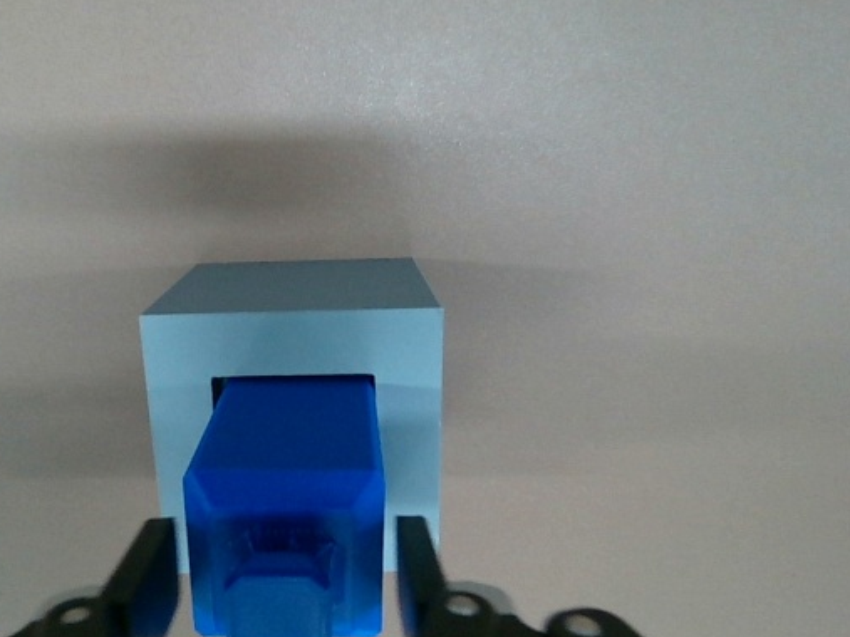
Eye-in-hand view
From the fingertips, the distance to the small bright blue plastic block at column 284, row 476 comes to 16 millimeters.
